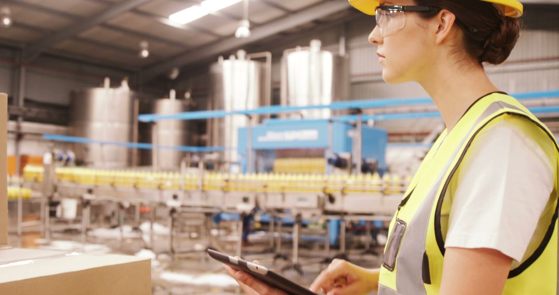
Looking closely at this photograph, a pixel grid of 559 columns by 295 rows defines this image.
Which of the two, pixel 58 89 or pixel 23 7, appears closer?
pixel 23 7

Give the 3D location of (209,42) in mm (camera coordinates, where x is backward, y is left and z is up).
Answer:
(-15617, 2249, 3360)

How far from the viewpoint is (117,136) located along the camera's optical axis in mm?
14156

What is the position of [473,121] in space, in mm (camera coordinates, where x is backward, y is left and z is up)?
(-812, -323, 44)

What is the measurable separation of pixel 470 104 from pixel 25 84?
15819mm

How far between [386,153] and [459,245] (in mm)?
11584

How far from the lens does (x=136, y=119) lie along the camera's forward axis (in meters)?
14.6

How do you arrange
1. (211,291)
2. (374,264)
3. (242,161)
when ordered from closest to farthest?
(211,291), (374,264), (242,161)

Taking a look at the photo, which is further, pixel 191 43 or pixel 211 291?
pixel 191 43

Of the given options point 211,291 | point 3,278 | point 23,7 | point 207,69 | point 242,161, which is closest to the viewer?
point 3,278

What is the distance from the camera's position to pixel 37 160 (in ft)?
43.7

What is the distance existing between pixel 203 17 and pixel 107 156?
4710 millimetres

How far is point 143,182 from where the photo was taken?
6891 mm

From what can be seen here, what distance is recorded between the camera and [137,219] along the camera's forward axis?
8.18 m

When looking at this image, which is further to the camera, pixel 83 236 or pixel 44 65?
pixel 44 65

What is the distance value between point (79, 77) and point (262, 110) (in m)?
11.0

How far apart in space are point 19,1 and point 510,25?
12.8m

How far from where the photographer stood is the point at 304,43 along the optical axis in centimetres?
1568

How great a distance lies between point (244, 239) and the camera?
8.38 m

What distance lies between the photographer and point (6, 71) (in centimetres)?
1394

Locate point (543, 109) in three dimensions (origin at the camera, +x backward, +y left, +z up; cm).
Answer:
(-639, -346, 50)

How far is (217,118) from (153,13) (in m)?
3.30

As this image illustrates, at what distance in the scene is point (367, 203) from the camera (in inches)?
212
